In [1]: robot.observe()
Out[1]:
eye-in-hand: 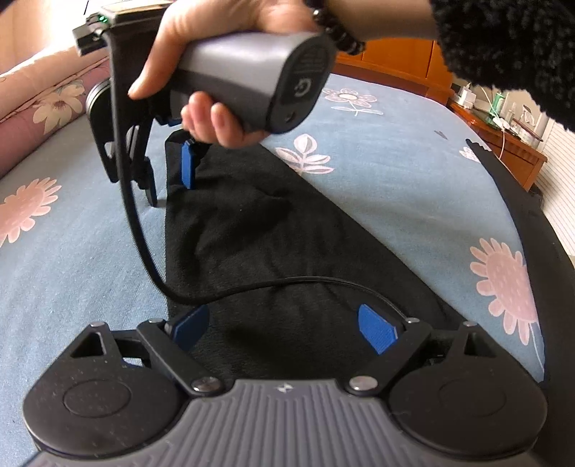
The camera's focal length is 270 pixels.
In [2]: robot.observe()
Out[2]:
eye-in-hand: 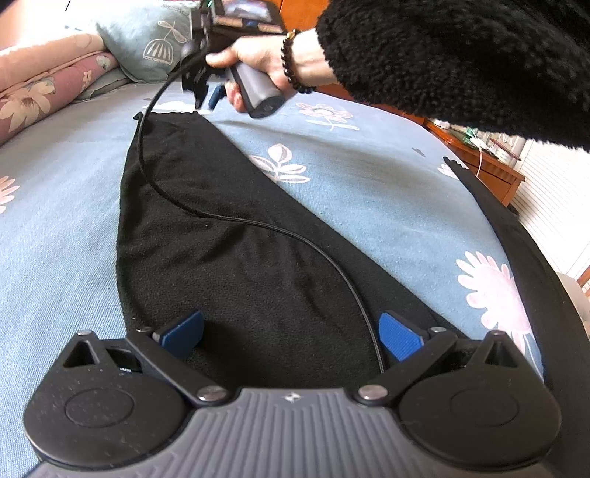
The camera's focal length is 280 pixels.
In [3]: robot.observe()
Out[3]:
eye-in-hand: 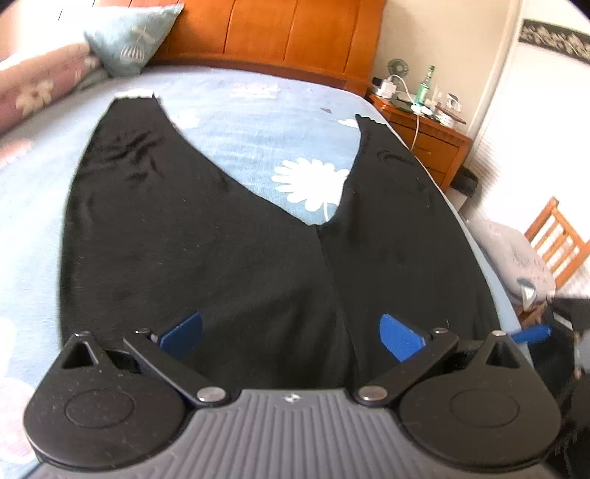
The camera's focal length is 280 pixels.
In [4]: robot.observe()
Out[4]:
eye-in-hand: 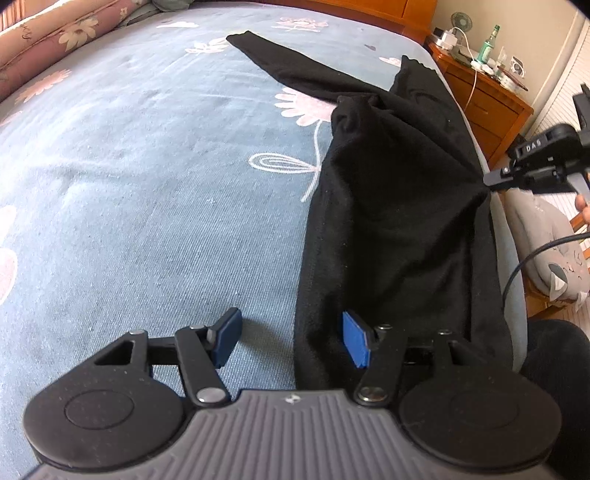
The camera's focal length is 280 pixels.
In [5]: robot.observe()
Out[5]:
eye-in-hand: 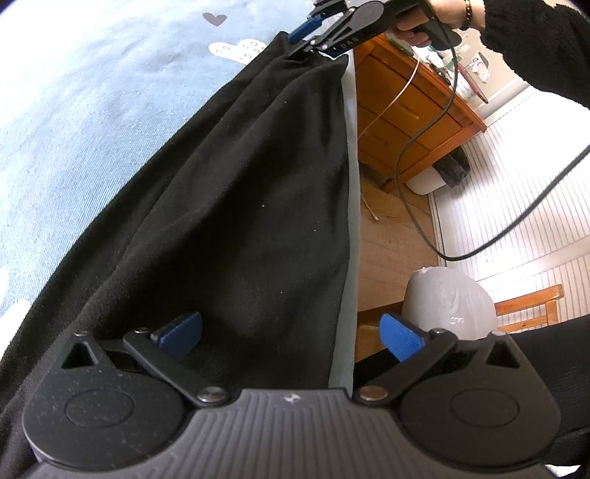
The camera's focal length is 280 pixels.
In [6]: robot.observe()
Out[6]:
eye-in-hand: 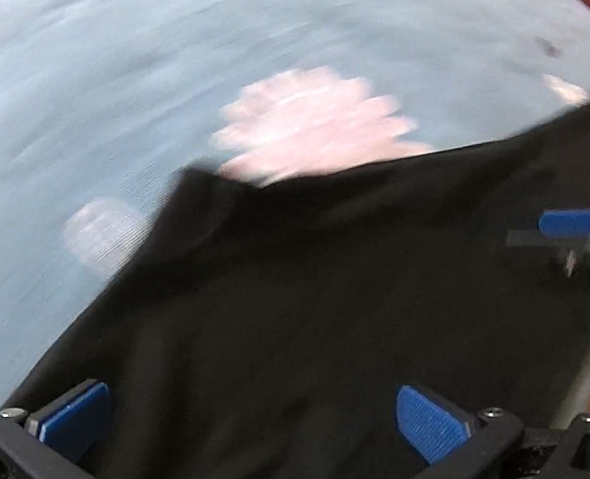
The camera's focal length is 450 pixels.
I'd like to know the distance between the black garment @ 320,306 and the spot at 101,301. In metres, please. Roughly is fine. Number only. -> 0.11
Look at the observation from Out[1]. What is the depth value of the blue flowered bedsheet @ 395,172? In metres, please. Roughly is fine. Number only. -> 0.32
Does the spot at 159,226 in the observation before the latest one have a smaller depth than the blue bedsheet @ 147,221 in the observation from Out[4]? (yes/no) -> yes
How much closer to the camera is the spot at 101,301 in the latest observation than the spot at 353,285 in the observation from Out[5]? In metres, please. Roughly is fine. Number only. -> 0.04
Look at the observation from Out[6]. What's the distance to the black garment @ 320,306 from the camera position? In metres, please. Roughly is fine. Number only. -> 0.22
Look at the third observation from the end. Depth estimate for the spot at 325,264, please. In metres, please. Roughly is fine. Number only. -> 0.17
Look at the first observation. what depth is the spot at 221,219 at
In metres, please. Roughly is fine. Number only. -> 0.22
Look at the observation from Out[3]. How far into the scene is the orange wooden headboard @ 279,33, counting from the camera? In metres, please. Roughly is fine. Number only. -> 0.87
